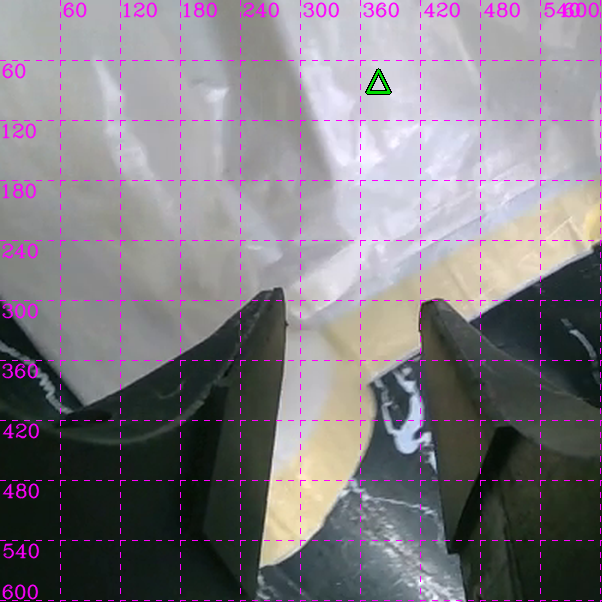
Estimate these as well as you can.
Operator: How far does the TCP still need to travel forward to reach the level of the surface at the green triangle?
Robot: Roughly 0.116 m.
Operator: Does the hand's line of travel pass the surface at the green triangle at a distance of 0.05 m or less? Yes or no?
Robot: Yes
